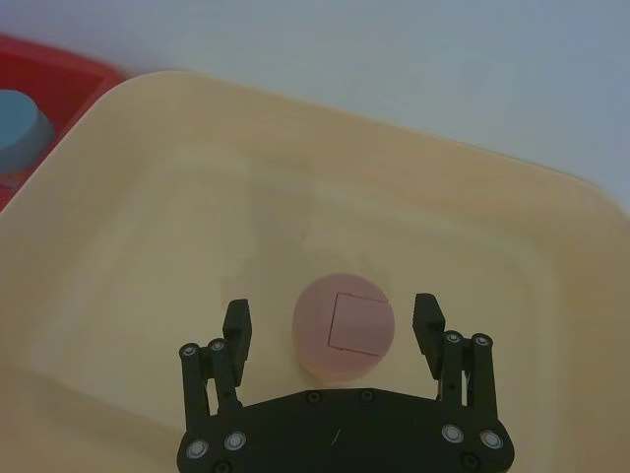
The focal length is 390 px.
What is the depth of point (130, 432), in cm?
23.3
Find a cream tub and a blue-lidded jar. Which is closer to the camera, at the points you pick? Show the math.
Cream tub: pixel (148, 196), depth ≈ 30.1 cm
Blue-lidded jar: pixel (15, 128), depth ≈ 22.2 cm
Depths: 22.2 < 30.1
Answer: blue-lidded jar
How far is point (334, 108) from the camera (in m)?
0.262
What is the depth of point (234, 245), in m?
0.290
